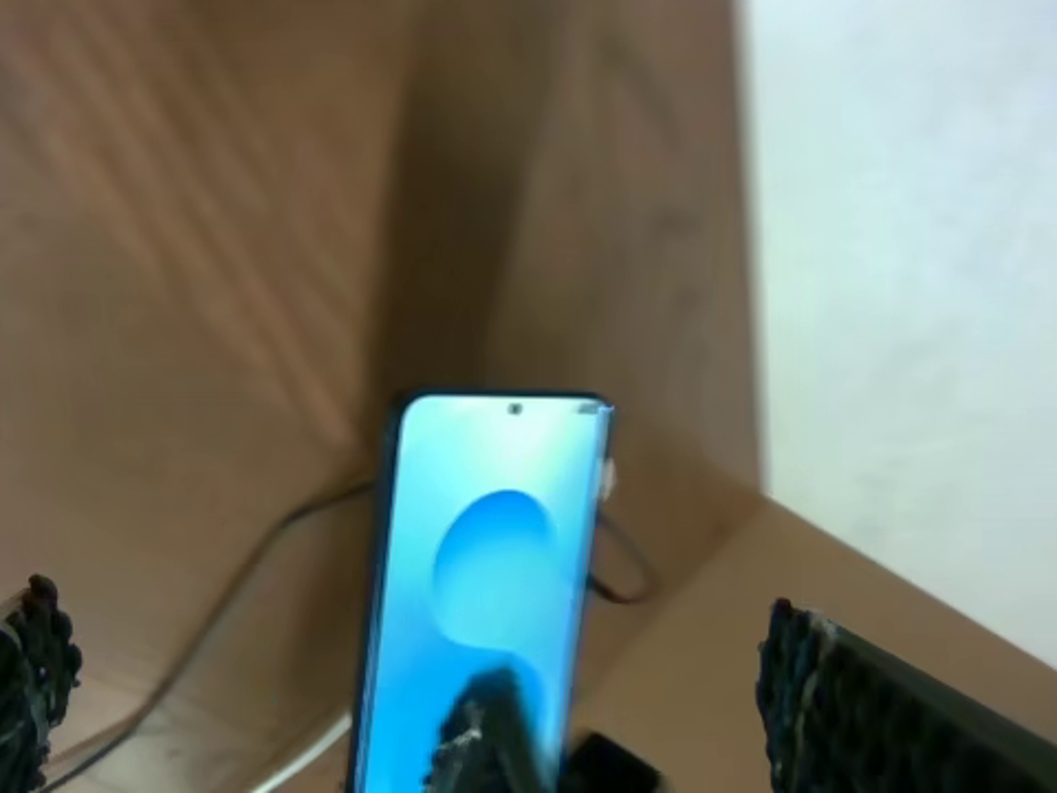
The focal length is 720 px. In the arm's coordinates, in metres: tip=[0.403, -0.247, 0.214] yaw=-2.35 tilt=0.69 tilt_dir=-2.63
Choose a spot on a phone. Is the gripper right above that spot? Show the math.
Phone: pixel (489, 483)
Going straight down, the gripper lands at: (4, 180)
Offset right in the image ≈ 0.065 m
Offset up in the image ≈ -0.046 m
Image right, in the arm's axes = (cos(yaw), sin(yaw)) = (cos(-2.35), sin(-2.35)) = (-0.703, -0.711)
Image up, in the arm's axes = (-sin(yaw), cos(yaw)) = (0.711, -0.703)
Move = offset right × image right + offset up × image up = 0.065 × (-0.703, -0.711) + (-0.046) × (0.711, -0.703) = (-0.078, -0.014) m
Target = tip + move = (0.403, -0.247) + (-0.078, -0.014) = (0.325, -0.261) m
Length of the move = √((-0.078)² + (-0.014)²) = 0.079 m
Lined up (within 0.02 m)? 0.079 ≥ 0.02, so no
